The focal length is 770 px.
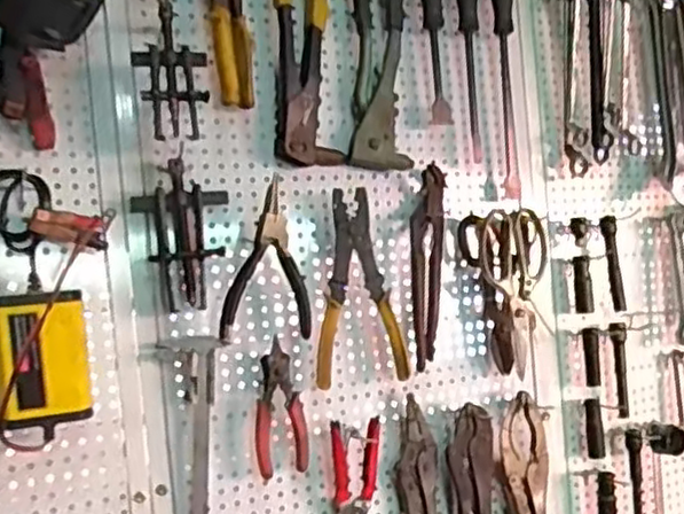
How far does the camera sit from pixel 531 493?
37.75 inches

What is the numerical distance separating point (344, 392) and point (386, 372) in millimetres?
61

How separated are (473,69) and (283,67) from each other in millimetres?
250

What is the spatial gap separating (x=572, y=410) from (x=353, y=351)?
0.331 m

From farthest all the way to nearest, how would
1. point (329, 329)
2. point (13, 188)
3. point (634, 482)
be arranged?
point (634, 482) → point (329, 329) → point (13, 188)

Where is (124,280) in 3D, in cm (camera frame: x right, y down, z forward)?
(-22.7, 2.7, 86.2)

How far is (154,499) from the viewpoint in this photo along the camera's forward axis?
85.7 centimetres

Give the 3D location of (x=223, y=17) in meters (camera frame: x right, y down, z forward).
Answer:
(-0.118, -0.249, 0.843)

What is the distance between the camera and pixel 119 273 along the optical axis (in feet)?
2.823

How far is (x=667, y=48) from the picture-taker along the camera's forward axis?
104.3 centimetres

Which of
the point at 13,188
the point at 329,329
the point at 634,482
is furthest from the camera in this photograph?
the point at 634,482

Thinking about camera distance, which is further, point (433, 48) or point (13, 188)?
point (433, 48)

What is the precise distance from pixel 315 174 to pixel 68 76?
0.897 ft

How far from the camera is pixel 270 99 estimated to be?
0.902 meters

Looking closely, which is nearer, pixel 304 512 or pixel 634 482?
pixel 304 512

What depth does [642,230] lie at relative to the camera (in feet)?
3.510

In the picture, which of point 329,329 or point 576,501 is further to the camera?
point 576,501

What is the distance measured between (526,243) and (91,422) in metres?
0.534

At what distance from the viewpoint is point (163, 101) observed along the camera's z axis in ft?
2.656

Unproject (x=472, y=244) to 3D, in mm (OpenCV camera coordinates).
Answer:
(169, -15, 970)

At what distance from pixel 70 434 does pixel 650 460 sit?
0.751m

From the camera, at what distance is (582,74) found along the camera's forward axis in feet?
3.386

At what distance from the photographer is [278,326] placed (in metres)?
0.905
